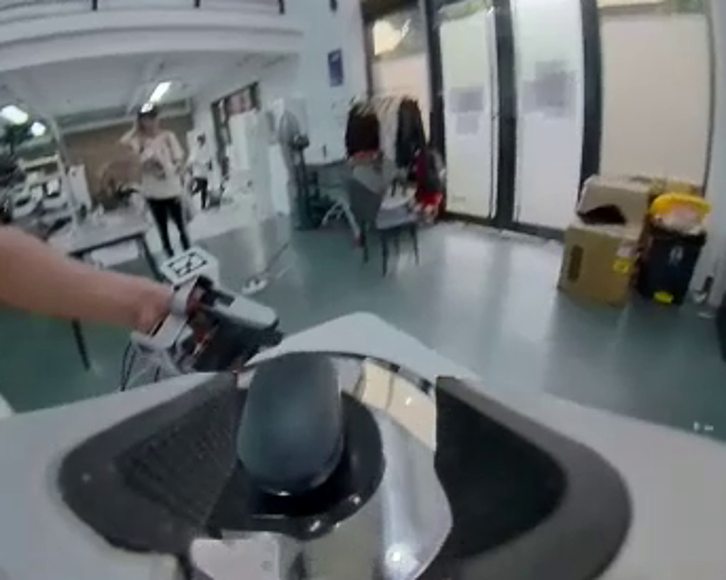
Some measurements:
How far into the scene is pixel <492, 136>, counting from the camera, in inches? About 109.1 inches from the camera.
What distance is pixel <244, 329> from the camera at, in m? About 0.371 meters.
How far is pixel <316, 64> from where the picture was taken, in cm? 349.1 centimeters from the camera.
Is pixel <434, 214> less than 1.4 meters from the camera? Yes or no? No.
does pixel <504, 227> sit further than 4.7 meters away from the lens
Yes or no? No.
